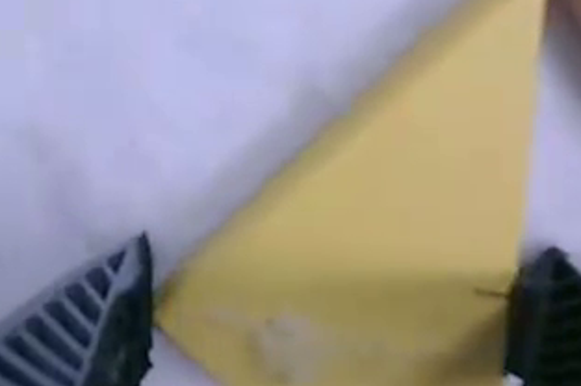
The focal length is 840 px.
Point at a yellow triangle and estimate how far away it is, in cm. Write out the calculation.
Position in the image: (340, 305)
Edge pixels: (224, 230), (516, 260)
Span in the image = √((516 − 224)² + (260 − 230)²) = 294 px
True span ≈ 4.1 cm
Distance = focal length × true span / span in the image = 840 × 4.1 / 294 = 11.7 cm
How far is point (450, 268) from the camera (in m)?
0.116
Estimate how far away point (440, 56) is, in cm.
11.2
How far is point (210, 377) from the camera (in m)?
0.132
